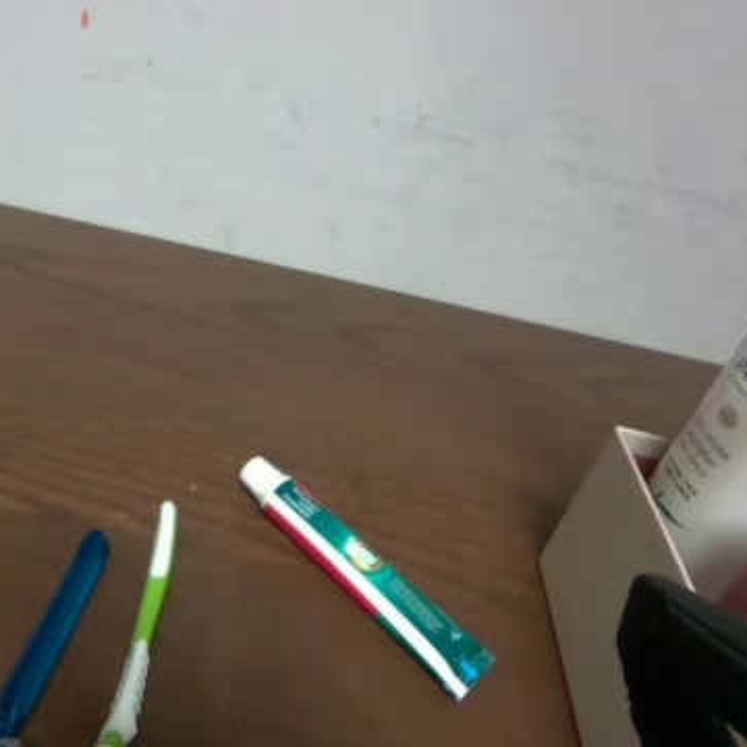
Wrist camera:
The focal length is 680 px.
Is pulling the white cap at (260, 476) to the left in the photo a way to move it away from the toothpaste tube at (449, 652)?
=> Yes
Supposing the image were spun a quarter turn four times, would the toothpaste tube lie to the left or right of the white cap at (260, 476)?
=> Right
Viewing this photo on a small screen that starts at the top and scrolls down, which of the toothpaste tube or the white cap at (260, 476) comes into view first?
=> The white cap
